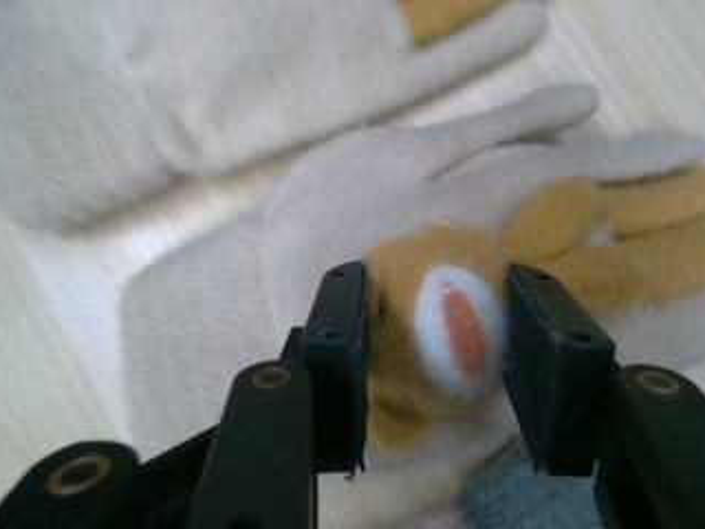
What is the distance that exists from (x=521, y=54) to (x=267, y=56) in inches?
3.48

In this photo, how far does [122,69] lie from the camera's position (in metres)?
0.150

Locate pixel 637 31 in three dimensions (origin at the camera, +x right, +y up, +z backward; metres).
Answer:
(0.103, 0.084, -0.165)

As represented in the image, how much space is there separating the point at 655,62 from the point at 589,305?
0.124 metres

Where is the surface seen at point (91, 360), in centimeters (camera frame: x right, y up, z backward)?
(-8.3, -3.1, -15.9)

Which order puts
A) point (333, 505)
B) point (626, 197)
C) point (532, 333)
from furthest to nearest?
point (333, 505)
point (626, 197)
point (532, 333)

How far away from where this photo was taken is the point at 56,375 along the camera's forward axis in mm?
159

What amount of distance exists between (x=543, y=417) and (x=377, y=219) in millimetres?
52

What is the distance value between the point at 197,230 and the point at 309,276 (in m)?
0.076

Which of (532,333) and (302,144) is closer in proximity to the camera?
(532,333)

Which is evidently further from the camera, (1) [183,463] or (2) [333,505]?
(2) [333,505]

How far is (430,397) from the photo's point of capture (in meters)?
0.085

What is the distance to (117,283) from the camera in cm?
16.3

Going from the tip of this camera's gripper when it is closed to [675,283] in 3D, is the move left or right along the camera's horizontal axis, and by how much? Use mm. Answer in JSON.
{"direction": "right", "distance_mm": 50}

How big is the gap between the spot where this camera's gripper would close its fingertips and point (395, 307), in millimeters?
27

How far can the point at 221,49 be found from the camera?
147 millimetres

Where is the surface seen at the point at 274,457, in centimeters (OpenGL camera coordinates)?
(-0.9, -2.1, -5.4)

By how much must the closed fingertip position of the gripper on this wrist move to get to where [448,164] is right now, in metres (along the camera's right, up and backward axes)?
(0.006, 0.030, -0.002)

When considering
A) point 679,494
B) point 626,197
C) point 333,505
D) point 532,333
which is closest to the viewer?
point 679,494

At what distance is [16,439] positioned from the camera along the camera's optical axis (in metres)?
0.157

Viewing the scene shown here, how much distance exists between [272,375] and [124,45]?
0.427 feet

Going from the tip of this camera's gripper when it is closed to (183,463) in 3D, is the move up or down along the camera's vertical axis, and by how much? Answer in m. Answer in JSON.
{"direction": "down", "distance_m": 0.019}

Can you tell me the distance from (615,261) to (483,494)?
3.20 inches

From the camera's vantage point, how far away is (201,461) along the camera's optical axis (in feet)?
0.212

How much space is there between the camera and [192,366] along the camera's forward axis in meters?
0.142

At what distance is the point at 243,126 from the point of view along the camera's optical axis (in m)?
0.153

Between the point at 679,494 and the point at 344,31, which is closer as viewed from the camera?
the point at 679,494
